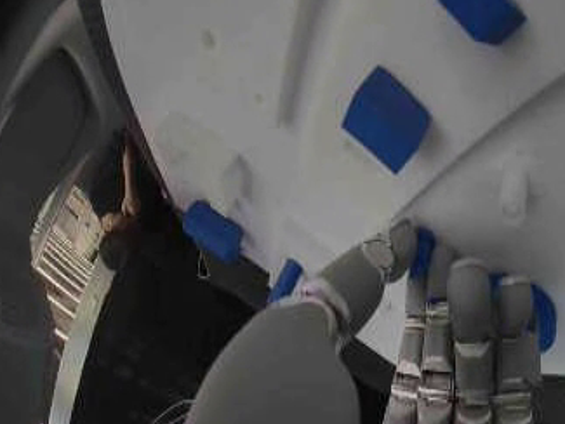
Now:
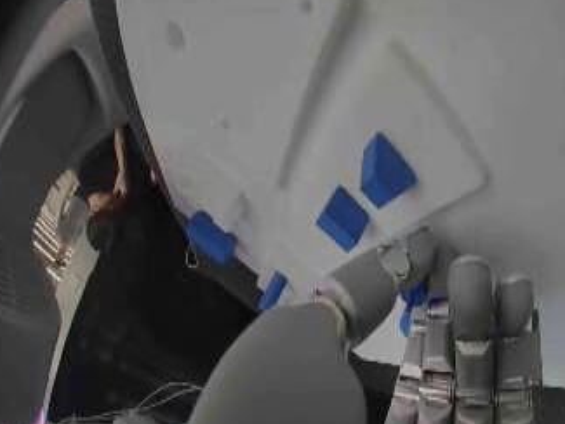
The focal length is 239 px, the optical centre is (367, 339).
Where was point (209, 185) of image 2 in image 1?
[202, 157]
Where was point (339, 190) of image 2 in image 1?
[379, 79]
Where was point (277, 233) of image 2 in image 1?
[286, 206]
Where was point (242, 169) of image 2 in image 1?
[237, 117]
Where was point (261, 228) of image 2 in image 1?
[267, 204]
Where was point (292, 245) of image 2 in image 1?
[306, 219]
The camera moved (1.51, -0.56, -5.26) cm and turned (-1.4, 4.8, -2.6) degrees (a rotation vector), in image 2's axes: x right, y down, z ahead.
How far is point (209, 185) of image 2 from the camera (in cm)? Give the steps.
Match in image 1: (202, 157)
Lens distortion: too large to triangulate
Depth by eye ≈ 17.4 cm
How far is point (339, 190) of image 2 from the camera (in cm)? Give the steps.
Match in image 1: (379, 79)
Lens distortion: too large to triangulate
Depth by eye ≈ 10.6 cm
